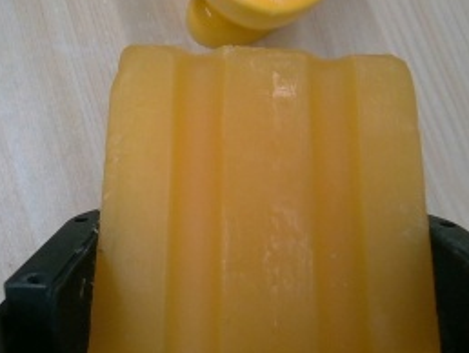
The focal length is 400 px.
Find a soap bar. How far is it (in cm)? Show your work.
Location: (264, 322)
Endpoints: (100, 233), (428, 233)
Size in pixels = 428 − 100 = 328 px
Real size ≈ 6.6 cm
Depth = focal length × real size / size in pixels = 400 × 6.6 / 328 = 8.0 cm
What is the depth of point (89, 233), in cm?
8.0
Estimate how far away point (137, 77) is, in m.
0.085
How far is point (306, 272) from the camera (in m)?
0.076
